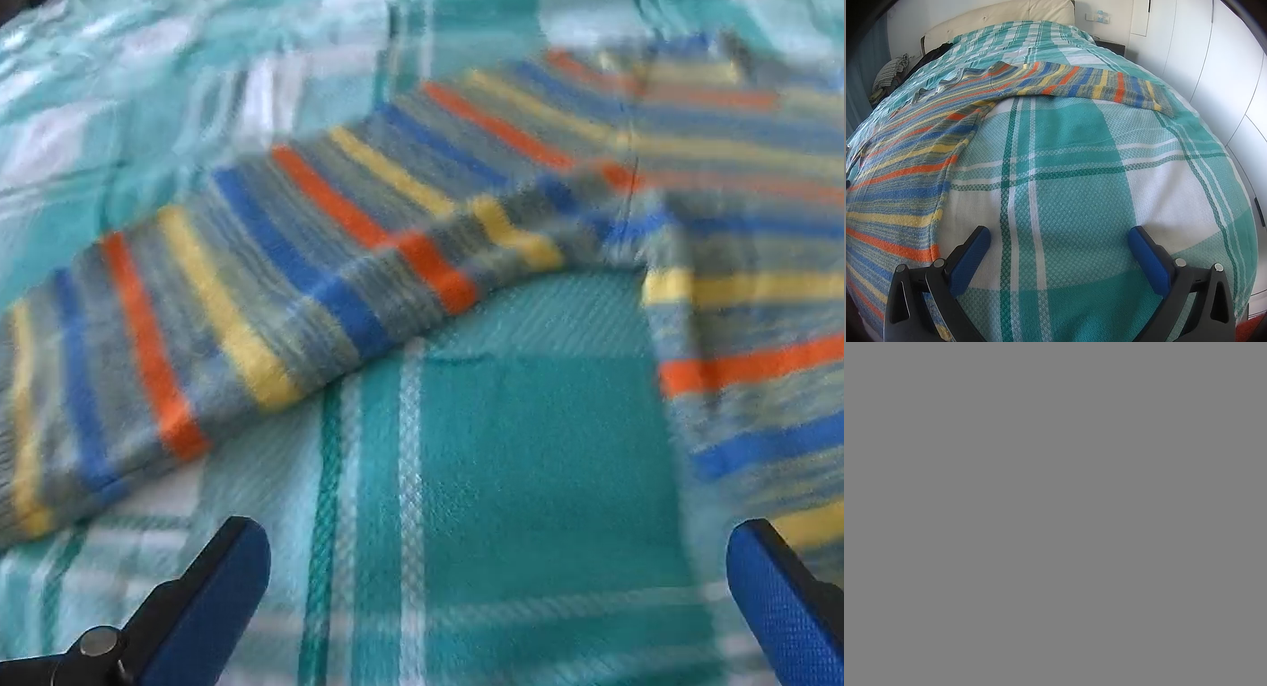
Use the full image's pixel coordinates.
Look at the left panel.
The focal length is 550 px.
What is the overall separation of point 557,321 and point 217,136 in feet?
0.593

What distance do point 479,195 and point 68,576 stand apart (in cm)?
17.7

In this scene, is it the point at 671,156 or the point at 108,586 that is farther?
the point at 671,156

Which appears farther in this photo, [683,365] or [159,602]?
[683,365]

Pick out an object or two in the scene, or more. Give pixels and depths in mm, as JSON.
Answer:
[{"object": "teal-and-white checked bedspread", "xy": [520, 416], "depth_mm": 139}]

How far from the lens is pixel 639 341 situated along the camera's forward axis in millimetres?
151

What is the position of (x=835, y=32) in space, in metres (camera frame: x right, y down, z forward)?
(0.327, -0.265, 0.309)

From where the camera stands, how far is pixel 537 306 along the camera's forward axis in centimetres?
16.0

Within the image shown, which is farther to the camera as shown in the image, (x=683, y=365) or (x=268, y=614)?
(x=683, y=365)

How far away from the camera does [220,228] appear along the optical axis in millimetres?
191

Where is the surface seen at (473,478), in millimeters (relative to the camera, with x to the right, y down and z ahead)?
(12, 32, 130)

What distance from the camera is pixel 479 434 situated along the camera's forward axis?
0.137 m

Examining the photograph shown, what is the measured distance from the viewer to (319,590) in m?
0.115

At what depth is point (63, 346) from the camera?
168mm

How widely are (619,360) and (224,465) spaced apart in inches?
4.34

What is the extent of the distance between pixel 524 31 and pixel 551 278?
210 millimetres

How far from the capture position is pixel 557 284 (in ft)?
0.539

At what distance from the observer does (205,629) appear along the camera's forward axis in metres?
0.077
